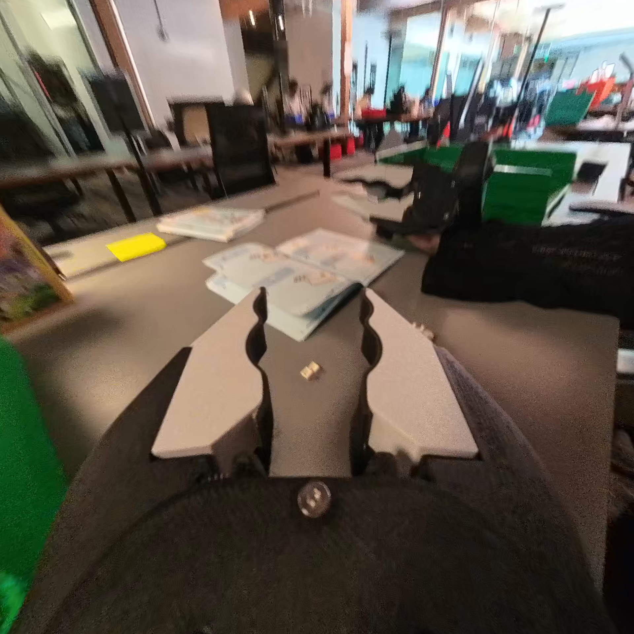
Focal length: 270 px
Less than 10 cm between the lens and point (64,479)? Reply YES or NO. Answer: NO
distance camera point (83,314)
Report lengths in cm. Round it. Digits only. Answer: 32
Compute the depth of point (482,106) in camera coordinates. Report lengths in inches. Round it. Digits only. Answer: 169
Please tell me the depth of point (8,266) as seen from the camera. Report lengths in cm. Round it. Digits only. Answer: 28
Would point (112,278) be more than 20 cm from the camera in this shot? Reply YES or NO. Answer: YES
